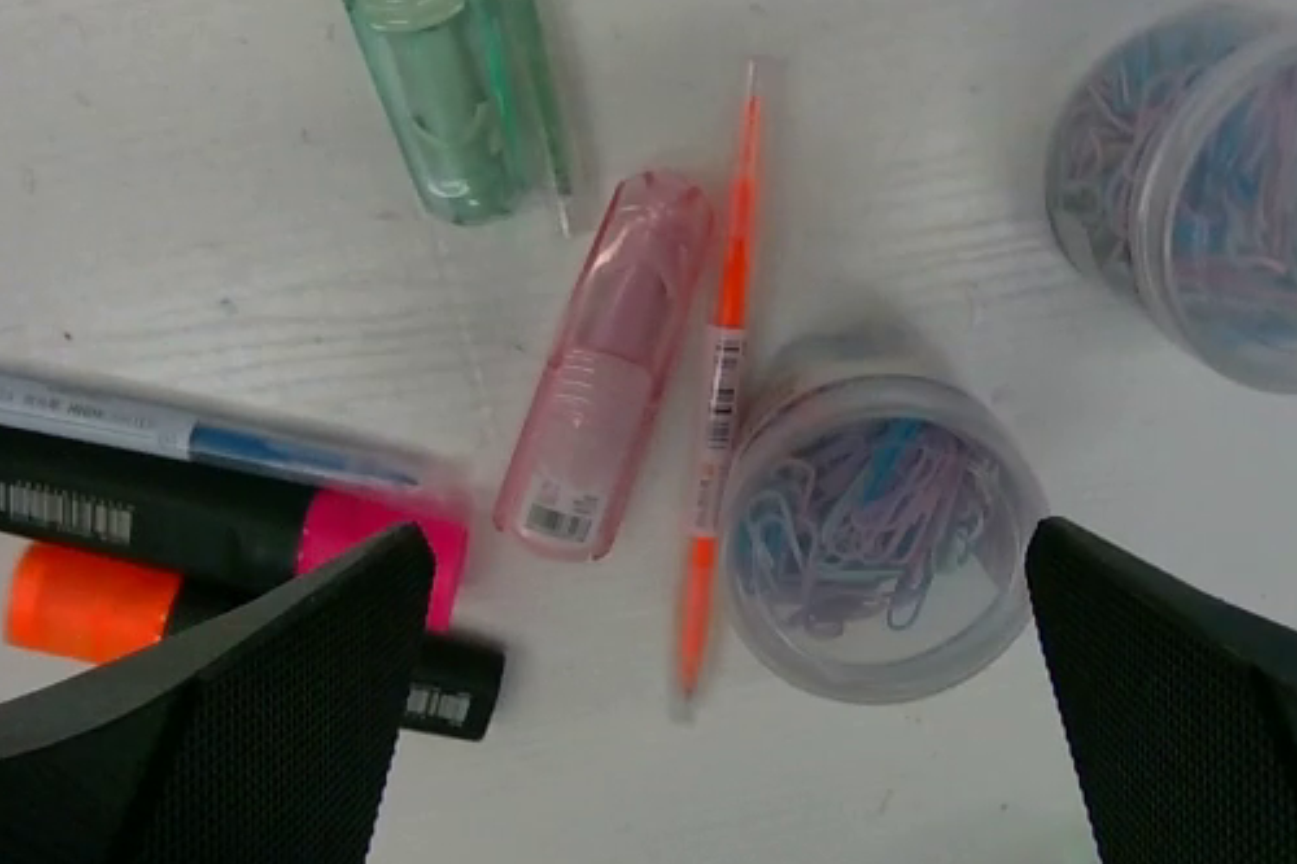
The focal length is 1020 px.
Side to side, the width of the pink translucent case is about 0.024 m.
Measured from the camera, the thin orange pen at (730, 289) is 0.204 m away.
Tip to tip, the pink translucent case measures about 0.084 m.
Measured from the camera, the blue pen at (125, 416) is 0.208 m away.
